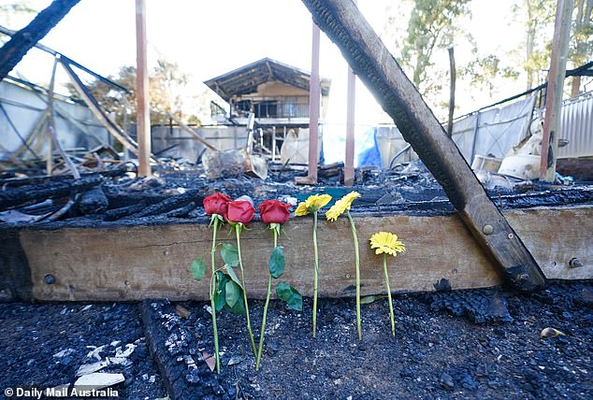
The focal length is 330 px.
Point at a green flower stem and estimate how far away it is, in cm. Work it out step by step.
Location: (212, 297)
Opposite edges: (214, 219), (216, 372)
Size in pixels = sqrt((216 - 214)^2 + (372 - 219)^2) = 153 px
Physical size ≈ 32.1 cm
Depth = focal length * physical size / size in pixels = 330 * 32.1 / 153 = 69.2 cm
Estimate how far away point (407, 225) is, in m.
0.829
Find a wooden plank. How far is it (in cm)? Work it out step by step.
Location: (181, 243)
Opposite edges: (32, 266), (588, 243)
Size in pixels = sqrt((588 - 32)^2 + (266 - 243)^2) = 556 px
Physical size ≈ 139.8 cm
Depth = focal length * physical size / size in pixels = 330 * 139.8 / 556 = 83.0 cm
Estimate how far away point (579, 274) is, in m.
0.830
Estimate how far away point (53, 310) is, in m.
0.858
